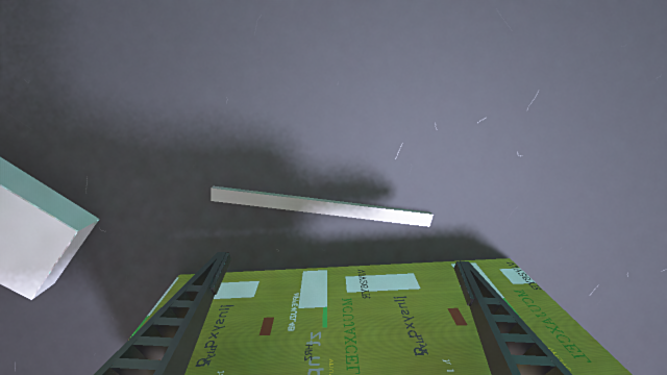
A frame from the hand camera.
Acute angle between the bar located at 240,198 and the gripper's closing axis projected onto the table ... 7°
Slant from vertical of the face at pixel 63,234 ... 90°
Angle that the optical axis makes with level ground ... 69°
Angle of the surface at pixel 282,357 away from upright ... 0°
